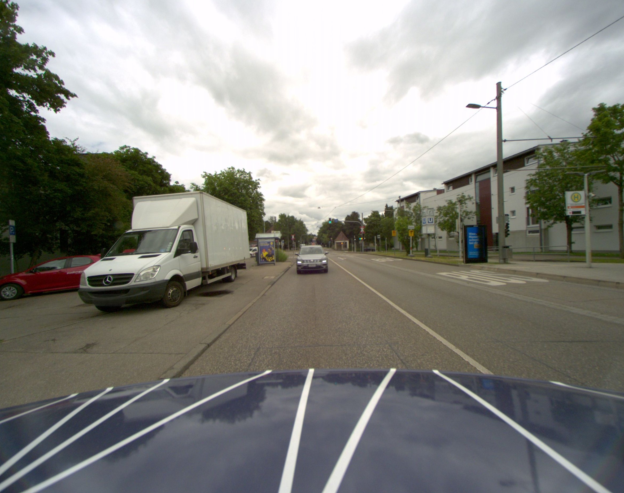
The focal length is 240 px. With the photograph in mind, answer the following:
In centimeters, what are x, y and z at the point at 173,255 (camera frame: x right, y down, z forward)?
(-373, 25, 647)

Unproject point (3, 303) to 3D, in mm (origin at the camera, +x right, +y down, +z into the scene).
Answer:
(-11705, 2151, 9079)

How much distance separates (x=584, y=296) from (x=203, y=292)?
1214 centimetres

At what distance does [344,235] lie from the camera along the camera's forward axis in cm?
7737

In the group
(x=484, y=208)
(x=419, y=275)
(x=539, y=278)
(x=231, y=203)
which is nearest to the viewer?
(x=539, y=278)

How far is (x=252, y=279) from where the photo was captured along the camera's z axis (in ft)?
40.3

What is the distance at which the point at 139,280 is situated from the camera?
5.52 meters

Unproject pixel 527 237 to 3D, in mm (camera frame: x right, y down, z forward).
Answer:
(23329, -963, 26294)

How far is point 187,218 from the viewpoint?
7.41m

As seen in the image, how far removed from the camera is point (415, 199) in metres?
46.4

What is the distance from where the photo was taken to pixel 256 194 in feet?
159

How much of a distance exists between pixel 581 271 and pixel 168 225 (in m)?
15.7

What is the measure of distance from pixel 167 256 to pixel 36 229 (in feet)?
37.0

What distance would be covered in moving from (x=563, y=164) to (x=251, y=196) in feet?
137

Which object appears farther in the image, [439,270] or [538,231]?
[538,231]

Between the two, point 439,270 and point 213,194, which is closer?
point 439,270

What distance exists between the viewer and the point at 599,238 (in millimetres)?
20888

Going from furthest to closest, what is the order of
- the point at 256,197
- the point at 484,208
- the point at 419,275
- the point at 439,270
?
1. the point at 256,197
2. the point at 484,208
3. the point at 439,270
4. the point at 419,275

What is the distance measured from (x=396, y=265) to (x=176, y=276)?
15795 millimetres

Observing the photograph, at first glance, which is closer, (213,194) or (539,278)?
(539,278)

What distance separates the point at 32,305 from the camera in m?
7.96

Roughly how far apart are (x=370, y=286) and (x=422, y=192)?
40968 mm

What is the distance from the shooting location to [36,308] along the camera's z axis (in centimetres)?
754
